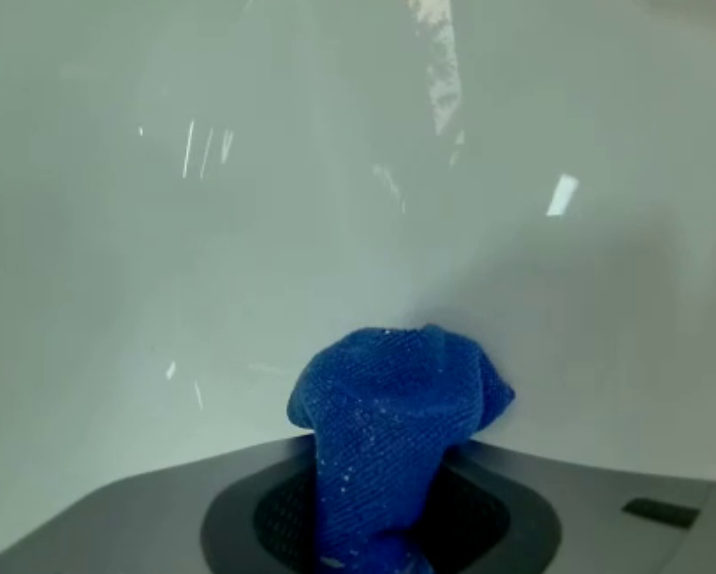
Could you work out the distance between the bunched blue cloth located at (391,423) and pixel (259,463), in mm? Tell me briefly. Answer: Roughly 43 millimetres.
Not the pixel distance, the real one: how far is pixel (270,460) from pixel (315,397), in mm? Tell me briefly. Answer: Close to 26 millimetres.
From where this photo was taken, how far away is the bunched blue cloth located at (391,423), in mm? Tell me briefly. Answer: 72 millimetres from the camera.
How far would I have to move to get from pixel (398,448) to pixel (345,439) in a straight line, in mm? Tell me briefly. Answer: About 16 millimetres.
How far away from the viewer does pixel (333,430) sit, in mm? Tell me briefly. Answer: It's roughly 75 millimetres from the lens.
